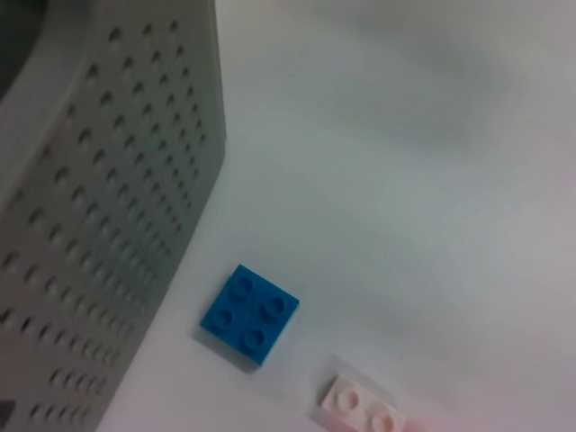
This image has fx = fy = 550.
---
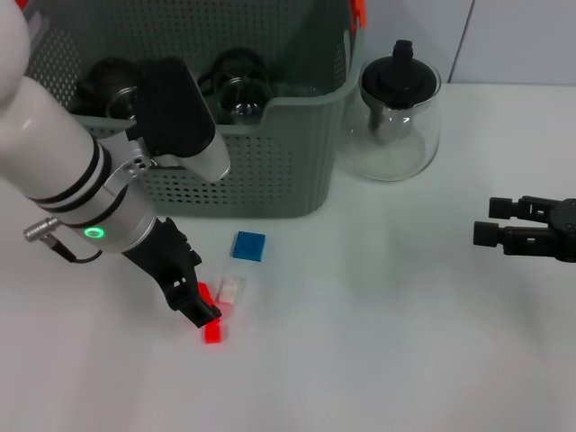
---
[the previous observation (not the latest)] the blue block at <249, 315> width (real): 31 millimeters
